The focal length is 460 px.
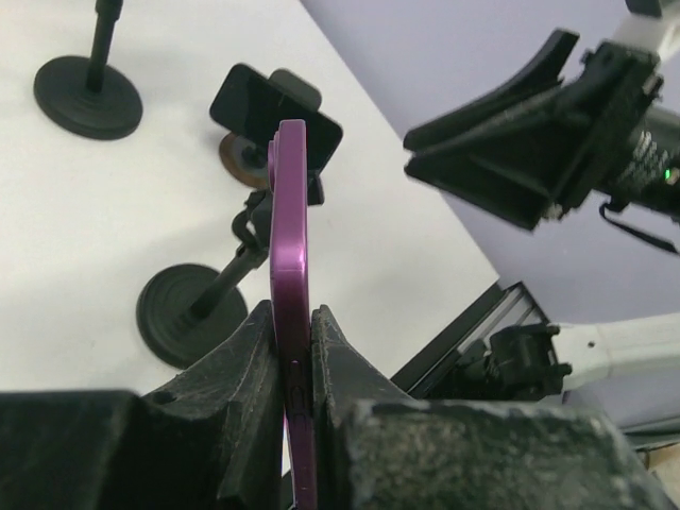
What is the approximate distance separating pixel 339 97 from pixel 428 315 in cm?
41.8

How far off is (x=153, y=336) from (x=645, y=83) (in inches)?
15.68

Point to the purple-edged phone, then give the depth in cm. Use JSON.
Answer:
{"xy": [288, 235], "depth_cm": 10.0}

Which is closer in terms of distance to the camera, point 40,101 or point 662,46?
point 662,46

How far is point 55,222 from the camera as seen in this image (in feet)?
1.37

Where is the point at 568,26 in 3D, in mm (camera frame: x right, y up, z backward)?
(339, 340, -701)

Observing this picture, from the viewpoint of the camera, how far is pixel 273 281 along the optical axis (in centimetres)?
9.6

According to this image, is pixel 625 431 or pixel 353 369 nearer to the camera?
pixel 353 369

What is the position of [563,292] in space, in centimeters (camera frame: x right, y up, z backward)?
(39.0, -6.6, -82.4)

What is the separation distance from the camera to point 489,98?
30.4 centimetres

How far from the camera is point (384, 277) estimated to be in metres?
0.66

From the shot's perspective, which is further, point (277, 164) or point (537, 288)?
point (537, 288)

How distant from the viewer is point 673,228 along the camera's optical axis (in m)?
0.70

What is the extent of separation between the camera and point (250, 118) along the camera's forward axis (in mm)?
530

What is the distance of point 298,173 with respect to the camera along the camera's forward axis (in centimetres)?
11.7

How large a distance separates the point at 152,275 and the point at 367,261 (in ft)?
0.99

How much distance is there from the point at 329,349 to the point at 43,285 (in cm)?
38.4

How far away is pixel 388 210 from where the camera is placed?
0.74 metres
